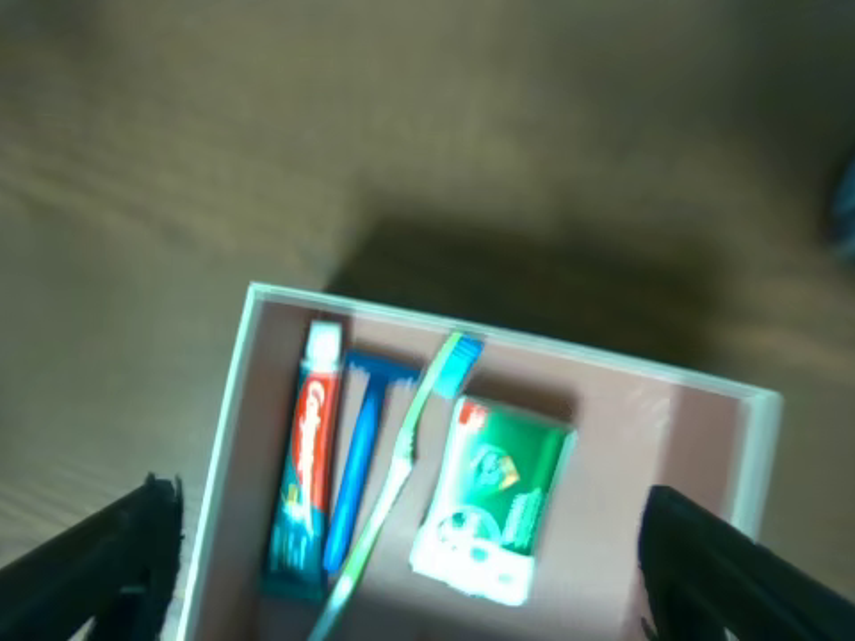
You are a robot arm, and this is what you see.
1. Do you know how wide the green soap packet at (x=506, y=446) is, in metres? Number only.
0.050
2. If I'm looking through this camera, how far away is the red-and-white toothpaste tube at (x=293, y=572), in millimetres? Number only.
299
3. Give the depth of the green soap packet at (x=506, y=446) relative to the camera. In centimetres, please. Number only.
26.5
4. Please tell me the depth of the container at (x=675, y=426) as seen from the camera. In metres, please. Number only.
0.280
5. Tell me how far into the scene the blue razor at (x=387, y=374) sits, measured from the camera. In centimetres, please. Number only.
29.3
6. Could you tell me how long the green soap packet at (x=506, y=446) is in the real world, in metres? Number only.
0.090
